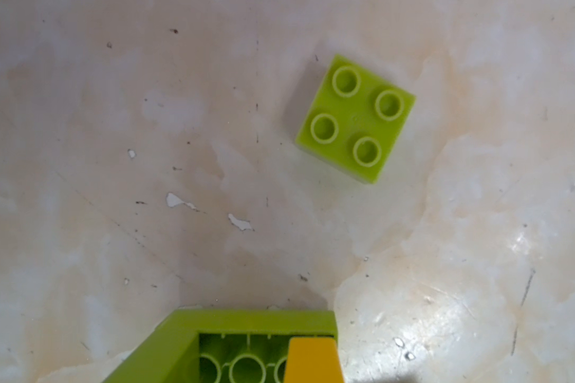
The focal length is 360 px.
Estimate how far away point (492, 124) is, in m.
0.142
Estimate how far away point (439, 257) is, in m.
0.146
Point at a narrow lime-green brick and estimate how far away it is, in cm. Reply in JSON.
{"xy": [359, 112], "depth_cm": 12.3}
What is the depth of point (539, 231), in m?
0.145
